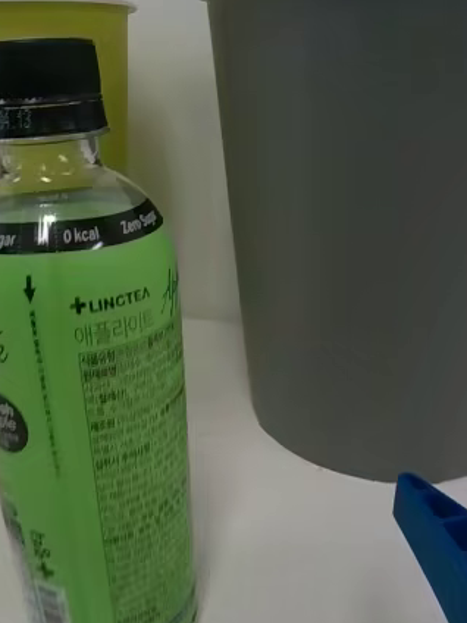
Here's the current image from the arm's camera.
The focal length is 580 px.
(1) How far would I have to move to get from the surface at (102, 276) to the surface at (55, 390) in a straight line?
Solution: 1.2 inches
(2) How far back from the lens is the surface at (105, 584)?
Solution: Maybe 6.7 inches.
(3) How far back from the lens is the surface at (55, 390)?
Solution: 5.5 inches or so.
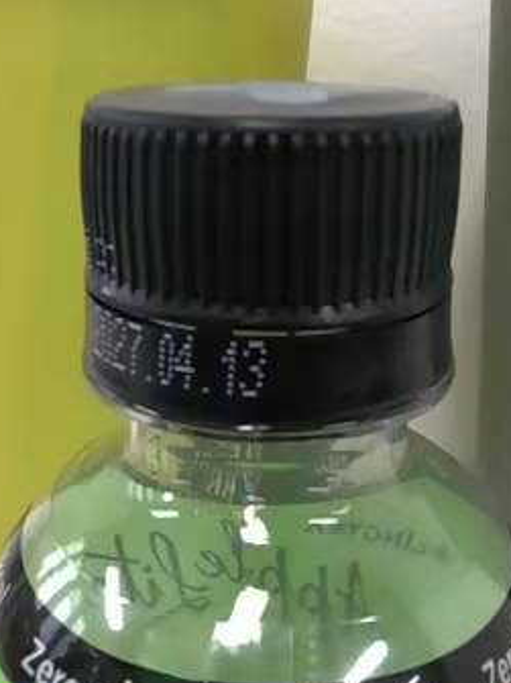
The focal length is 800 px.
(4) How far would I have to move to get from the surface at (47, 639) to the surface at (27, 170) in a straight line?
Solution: 5.9 inches
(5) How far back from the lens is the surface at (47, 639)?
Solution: Maybe 3.2 inches.
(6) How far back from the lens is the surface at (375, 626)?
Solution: 3.1 inches or so.
